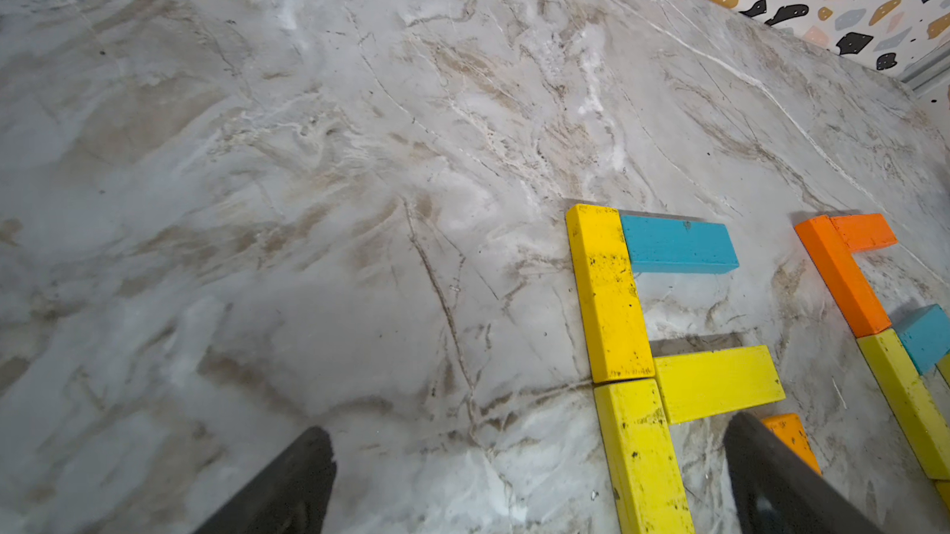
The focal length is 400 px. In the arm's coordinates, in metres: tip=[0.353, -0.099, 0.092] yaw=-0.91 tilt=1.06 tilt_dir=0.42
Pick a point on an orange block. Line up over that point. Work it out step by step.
Orange block: pixel (829, 252)
Going straight down, the gripper lands at: (435, 456)
Gap right in the image ≈ 0.296 m
Gap up in the image ≈ 0.133 m
Image right, in the arm's axes = (cos(yaw), sin(yaw)) = (cos(-0.91), sin(-0.91)) = (0.614, -0.790)
Image up, in the arm's axes = (-sin(yaw), cos(yaw)) = (0.790, 0.614)
Move = gap right × image right + gap up × image up = 0.296 × (0.614, -0.790) + 0.133 × (0.790, 0.614) = (0.287, -0.152) m
Target = tip + move = (0.353, -0.099) + (0.287, -0.152) = (0.640, -0.251) m
Distance to move = √(0.287² + (-0.152)²) = 0.325 m
Lined up before the move (within 0.02 m)? 0.325 ≥ 0.02, so no
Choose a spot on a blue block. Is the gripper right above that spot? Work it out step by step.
Blue block: pixel (668, 245)
Going straight down, the gripper lands at: (435, 456)
Gap right in the image ≈ 0.129 m
Gap up in the image ≈ 0.105 m
Image right, in the arm's axes = (cos(yaw), sin(yaw)) = (cos(-0.91), sin(-0.91)) = (0.614, -0.790)
Image up, in the arm's axes = (-sin(yaw), cos(yaw)) = (0.790, 0.614)
Move = gap right × image right + gap up × image up = 0.129 × (0.614, -0.790) + 0.105 × (0.790, 0.614) = (0.162, -0.037) m
Target = tip + move = (0.353, -0.099) + (0.162, -0.037) = (0.515, -0.136) m
Distance to move = √(0.162² + (-0.037)²) = 0.166 m
Lined up (within 0.02 m)? 0.166 ≥ 0.02, so no
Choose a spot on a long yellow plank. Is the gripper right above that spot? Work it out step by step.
Long yellow plank: pixel (657, 525)
Going straight down, the gripper lands at: (435, 456)
Gap right in the image ≈ 0.094 m
Gap up in the image ≈ -0.024 m
Image right, in the arm's axes = (cos(yaw), sin(yaw)) = (cos(-0.91), sin(-0.91)) = (0.614, -0.790)
Image up, in the arm's axes = (-sin(yaw), cos(yaw)) = (0.790, 0.614)
Move = gap right × image right + gap up × image up = 0.094 × (0.614, -0.790) + (-0.024) × (0.790, 0.614) = (0.039, -0.089) m
Target = tip + move = (0.353, -0.099) + (0.039, -0.089) = (0.392, -0.188) m
Distance to move = √(0.039² + (-0.089)²) = 0.097 m
Lined up (within 0.02 m)? 0.097 ≥ 0.02, so no
